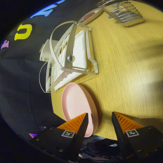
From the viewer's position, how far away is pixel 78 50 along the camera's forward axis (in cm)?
29.3

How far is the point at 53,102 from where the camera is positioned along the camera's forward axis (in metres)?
0.669

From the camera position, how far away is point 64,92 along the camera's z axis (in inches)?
11.08

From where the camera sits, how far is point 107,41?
0.165 meters

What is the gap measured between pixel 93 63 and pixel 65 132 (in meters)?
0.185

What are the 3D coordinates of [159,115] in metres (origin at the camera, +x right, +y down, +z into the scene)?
(0.107, 0.057, 0.049)

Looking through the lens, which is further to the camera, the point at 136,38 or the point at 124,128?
the point at 136,38

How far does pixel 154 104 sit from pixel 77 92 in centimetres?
20.5

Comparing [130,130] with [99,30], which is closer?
[130,130]

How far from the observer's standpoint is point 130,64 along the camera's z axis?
107 mm

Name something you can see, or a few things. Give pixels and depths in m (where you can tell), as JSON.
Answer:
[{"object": "rack", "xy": [71, 56], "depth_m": 0.136}, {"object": "basket", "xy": [122, 11]}, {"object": "bench", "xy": [135, 67], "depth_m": 0.098}]

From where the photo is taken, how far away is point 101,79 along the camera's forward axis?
0.166m

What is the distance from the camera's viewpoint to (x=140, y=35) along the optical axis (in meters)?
0.084

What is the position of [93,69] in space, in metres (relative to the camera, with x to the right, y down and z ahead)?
(0.032, -0.038, 0.191)

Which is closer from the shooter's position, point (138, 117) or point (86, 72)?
point (138, 117)

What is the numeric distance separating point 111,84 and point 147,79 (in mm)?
73

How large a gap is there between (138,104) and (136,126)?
1.62 inches

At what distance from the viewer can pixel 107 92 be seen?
14.6 cm
